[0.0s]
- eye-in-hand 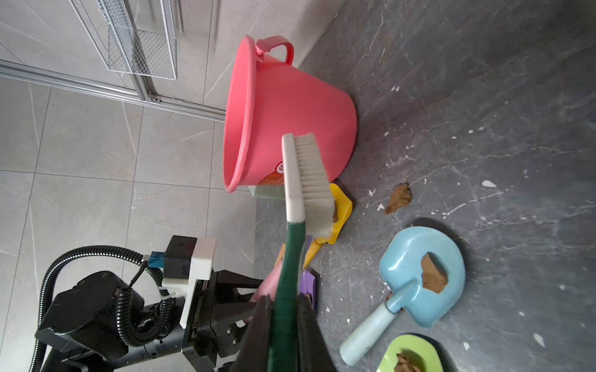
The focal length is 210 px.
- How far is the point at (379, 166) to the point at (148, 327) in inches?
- Somewhere around 13.0 in.
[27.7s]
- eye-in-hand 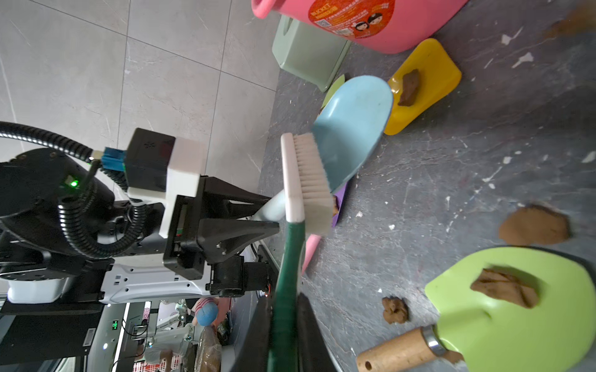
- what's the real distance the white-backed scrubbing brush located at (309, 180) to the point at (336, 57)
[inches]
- ~12.8 in
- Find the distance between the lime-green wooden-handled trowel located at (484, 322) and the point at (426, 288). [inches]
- Roughly 1.7 in.
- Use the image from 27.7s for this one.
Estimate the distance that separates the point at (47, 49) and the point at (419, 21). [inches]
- About 32.2 in, straight-line.
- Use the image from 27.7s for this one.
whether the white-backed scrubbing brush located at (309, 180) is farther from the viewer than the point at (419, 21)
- no
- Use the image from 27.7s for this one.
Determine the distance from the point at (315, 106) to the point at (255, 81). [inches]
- Close to 14.3 in.
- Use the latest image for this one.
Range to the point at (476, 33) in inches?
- I'd estimate 7.5 in.
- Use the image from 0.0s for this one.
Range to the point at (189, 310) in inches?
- Estimated at 9.0 in.
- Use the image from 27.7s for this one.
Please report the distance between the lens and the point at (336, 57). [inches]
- Close to 14.3 in.
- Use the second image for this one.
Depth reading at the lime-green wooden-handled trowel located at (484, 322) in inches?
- Roughly 6.3 in from the viewpoint.
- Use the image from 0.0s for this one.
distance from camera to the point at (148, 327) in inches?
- The point at (148, 327) sits about 9.1 in away.
